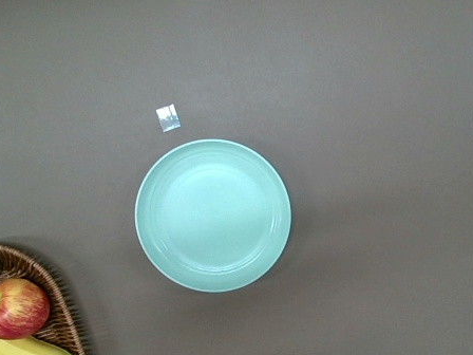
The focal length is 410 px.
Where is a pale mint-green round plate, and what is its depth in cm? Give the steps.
Pixel: (211, 203)
Endpoints: (135, 216), (290, 216)
Size in pixels = 290 − 135 = 155 px
Actual size ≈ 19.8 cm
Distance from the camera = focal length × actual size ÷ size in pixels = 410 × 19.8 ÷ 155 = 52.4 cm
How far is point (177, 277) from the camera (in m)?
0.537
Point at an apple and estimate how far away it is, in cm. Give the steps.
Pixel: (14, 309)
Endpoints: (13, 278), (13, 338)
Size in pixels = 338 − 278 = 60 px
Actual size ≈ 7.2 cm
Distance from the camera = focal length × actual size ÷ size in pixels = 410 × 7.2 ÷ 60 = 49.2 cm
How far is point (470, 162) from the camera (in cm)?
54.5
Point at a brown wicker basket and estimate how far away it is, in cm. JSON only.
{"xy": [10, 263], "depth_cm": 52.6}
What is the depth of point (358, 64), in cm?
52.1
